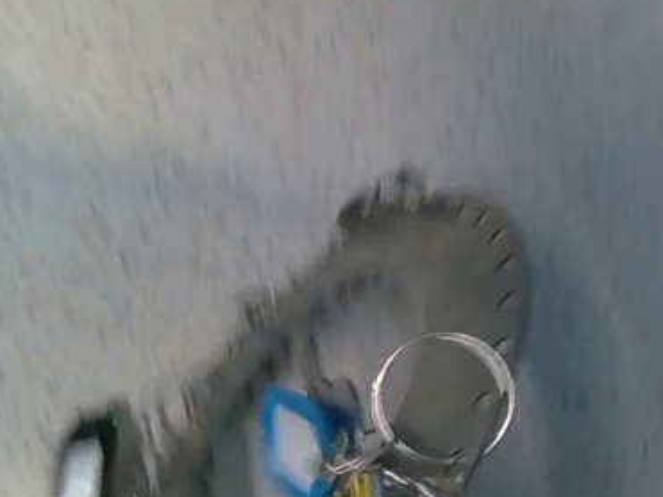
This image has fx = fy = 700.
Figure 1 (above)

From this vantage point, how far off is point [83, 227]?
26.0 centimetres
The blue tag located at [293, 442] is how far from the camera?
21.3 centimetres
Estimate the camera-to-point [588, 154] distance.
29.7 centimetres
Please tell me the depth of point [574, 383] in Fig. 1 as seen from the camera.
24.6 centimetres
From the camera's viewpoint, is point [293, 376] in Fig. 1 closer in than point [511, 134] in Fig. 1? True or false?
True
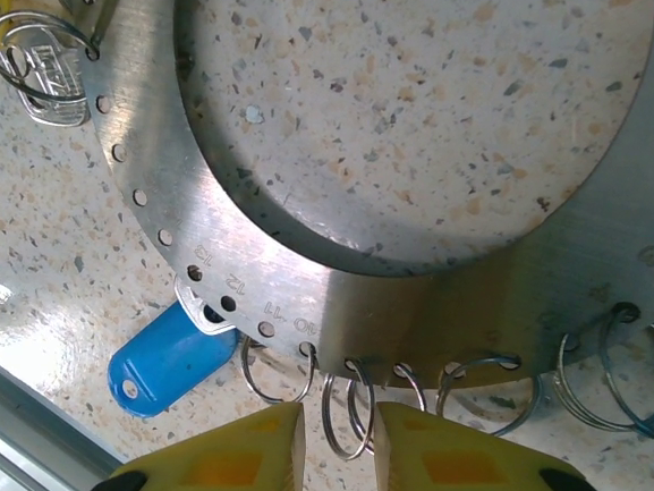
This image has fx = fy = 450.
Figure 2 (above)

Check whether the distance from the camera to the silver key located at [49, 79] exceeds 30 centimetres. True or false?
False
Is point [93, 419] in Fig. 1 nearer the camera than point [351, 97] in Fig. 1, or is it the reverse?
Point [93, 419] in Fig. 1
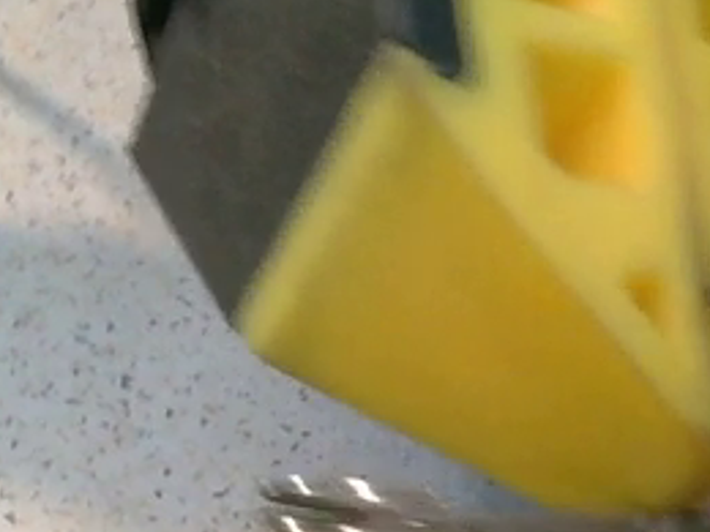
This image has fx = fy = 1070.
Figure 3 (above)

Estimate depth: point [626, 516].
8.2 centimetres
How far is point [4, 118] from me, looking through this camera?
43.5 centimetres
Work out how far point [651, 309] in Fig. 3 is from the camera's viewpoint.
7.7 centimetres
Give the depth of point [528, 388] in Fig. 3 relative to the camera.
7.9 centimetres
